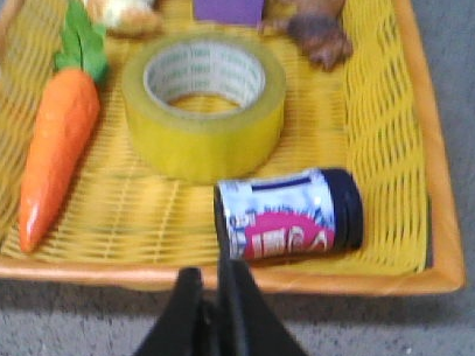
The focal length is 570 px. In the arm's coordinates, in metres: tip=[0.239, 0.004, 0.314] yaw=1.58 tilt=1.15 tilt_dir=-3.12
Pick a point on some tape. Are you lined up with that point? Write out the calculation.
Tape: pixel (193, 147)
Going straight down, the gripper lands: below the image
Offset right in the image ≈ -0.018 m
Offset up in the image ≈ 0.195 m
Image right, in the arm's axes = (cos(yaw), sin(yaw)) = (cos(1.58), sin(1.58)) = (-0.009, 1.000)
Image up, in the arm's axes = (-sin(yaw), cos(yaw)) = (-1.000, -0.009)
Move = offset right × image right + offset up × image up = -0.018 × (-0.009, 1.000) + 0.195 × (-1.000, -0.009) = (-0.195, -0.020) m
Target = tip + move = (0.239, 0.004) + (-0.195, -0.020) = (0.044, -0.016) m
Length of the move = √((-0.195)² + (-0.020)²) = 0.196 m
Lined up (within 0.02 m)? 0.196 ≥ 0.02, so no
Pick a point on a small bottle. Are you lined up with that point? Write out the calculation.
Small bottle: pixel (307, 211)
Going straight down, the gripper lands: below the image
Offset right in the image ≈ 0.044 m
Offset up in the image ≈ 0.140 m
Image right, in the arm's axes = (cos(yaw), sin(yaw)) = (cos(1.58), sin(1.58)) = (-0.009, 1.000)
Image up, in the arm's axes = (-sin(yaw), cos(yaw)) = (-1.000, -0.009)
Move = offset right × image right + offset up × image up = 0.044 × (-0.009, 1.000) + 0.140 × (-1.000, -0.009) = (-0.140, 0.043) m
Target = tip + move = (0.239, 0.004) + (-0.140, 0.043) = (0.099, 0.047) m
Length of the move = √((-0.140)² + 0.043²) = 0.146 m
Lined up (within 0.02 m)? 0.146 ≥ 0.02, so no
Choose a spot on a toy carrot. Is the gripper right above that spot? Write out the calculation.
Toy carrot: pixel (69, 106)
Going straight down, the gripper lands: below the image
Offset right in the image ≈ -0.103 m
Offset up in the image ≈ 0.241 m
Image right, in the arm's axes = (cos(yaw), sin(yaw)) = (cos(1.58), sin(1.58)) = (-0.009, 1.000)
Image up, in the arm's axes = (-sin(yaw), cos(yaw)) = (-1.000, -0.009)
Move = offset right × image right + offset up × image up = -0.103 × (-0.009, 1.000) + 0.241 × (-1.000, -0.009) = (-0.240, -0.105) m
Target = tip + move = (0.239, 0.004) + (-0.240, -0.105) = (-0.001, -0.101) m
Length of the move = √((-0.240)² + (-0.105)²) = 0.262 m
Lined up (within 0.02 m)? 0.262 ≥ 0.02, so no
